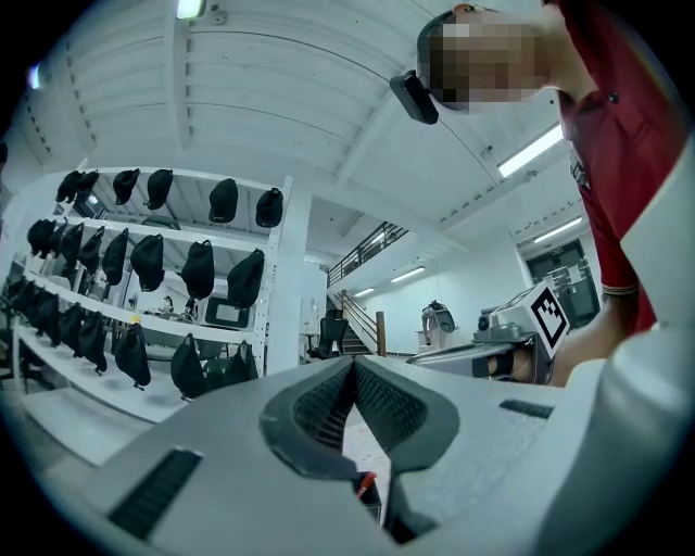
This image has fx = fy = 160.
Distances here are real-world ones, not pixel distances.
The straight-line distance between pixel x=470, y=194 and pixel x=308, y=315 is 3.8 m.
Looking through the camera, pixel x=234, y=193 is about 0.7 m away.
In terms of distance to the camera, between pixel x=414, y=351 and pixel x=308, y=315 the larger belongs to pixel x=414, y=351.
Measured from the camera, pixel x=400, y=344 is 4.6 m away.
